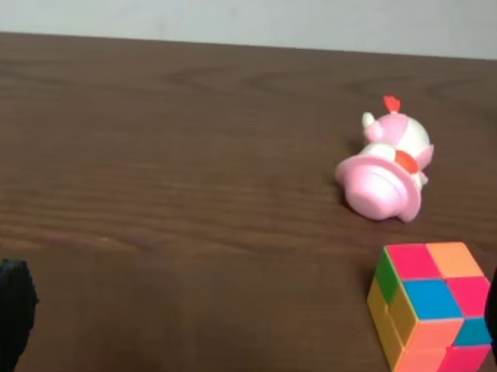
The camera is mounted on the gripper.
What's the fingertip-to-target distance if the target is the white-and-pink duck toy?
26 centimeters.

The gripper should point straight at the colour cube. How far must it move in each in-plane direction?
Right 9 centimeters and down 12 centimeters.

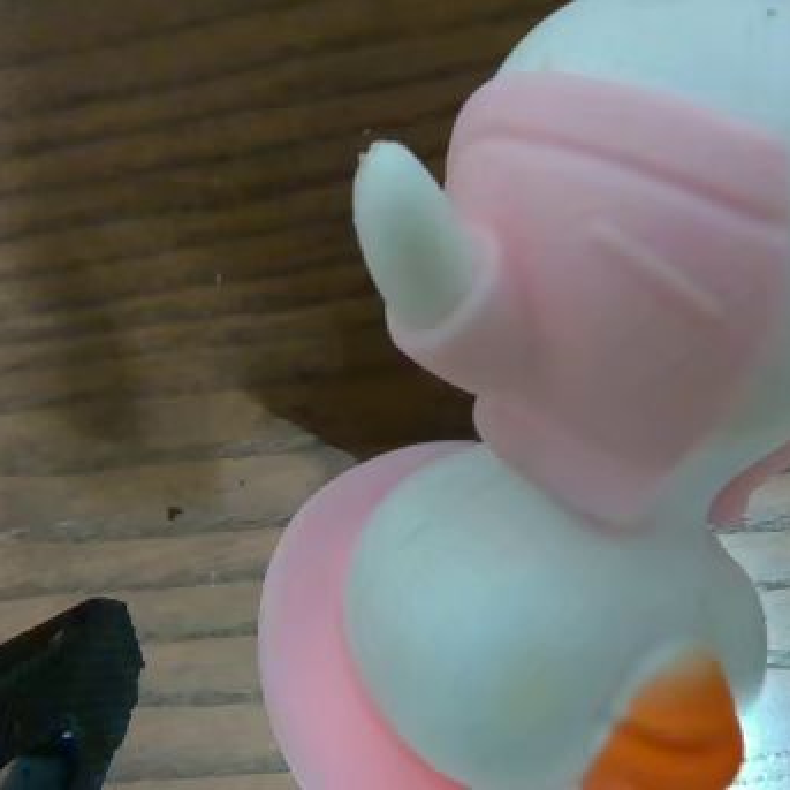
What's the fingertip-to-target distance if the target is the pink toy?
6 centimeters.

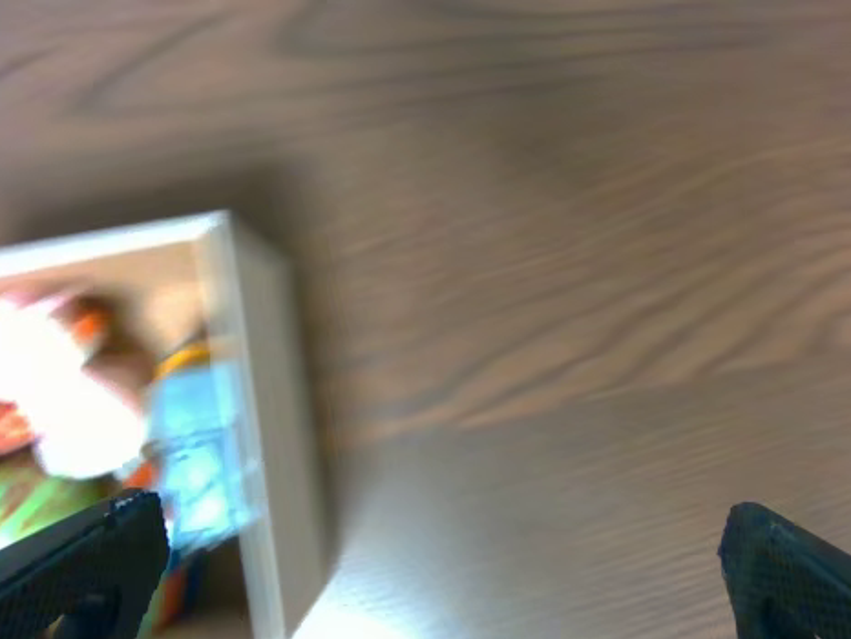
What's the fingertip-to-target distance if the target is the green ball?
30 centimeters.

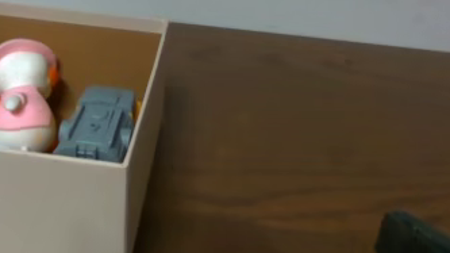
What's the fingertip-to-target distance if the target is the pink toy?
30 centimeters.

